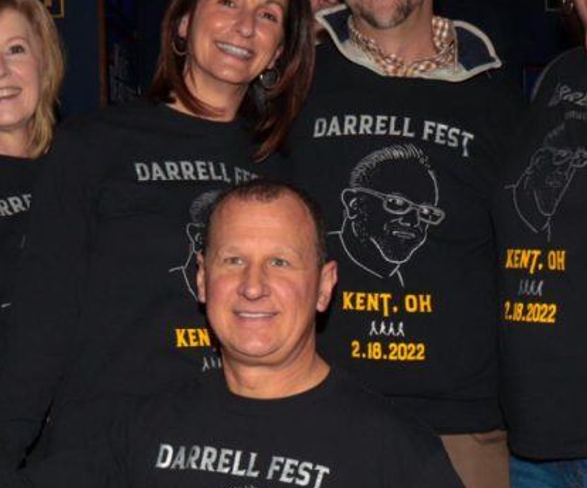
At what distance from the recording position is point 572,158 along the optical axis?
2294 millimetres

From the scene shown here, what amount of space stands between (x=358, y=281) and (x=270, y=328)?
0.50 meters

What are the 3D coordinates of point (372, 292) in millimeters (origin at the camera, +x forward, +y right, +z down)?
(2502, 148, 93)

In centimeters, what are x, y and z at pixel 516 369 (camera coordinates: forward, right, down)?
(233, 39, 22)

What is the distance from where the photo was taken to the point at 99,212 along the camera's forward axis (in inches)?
92.5

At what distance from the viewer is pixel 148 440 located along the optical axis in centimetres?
211

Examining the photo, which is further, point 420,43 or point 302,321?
point 420,43

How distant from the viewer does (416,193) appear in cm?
252

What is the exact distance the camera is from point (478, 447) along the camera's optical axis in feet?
8.36

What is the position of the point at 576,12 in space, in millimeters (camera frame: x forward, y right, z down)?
(2489, 518, -423)

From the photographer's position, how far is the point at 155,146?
7.87 feet

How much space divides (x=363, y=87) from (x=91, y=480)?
960 millimetres

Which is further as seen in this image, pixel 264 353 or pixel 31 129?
pixel 31 129

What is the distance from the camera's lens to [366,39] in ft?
8.73

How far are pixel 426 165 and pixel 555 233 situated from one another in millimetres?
339

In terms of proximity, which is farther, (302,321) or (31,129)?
(31,129)

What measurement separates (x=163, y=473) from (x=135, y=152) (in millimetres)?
619

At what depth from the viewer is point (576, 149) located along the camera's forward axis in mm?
2297

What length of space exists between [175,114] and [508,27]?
8.35m

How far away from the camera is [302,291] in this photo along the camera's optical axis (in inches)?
82.0

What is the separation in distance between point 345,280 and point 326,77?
0.43 m
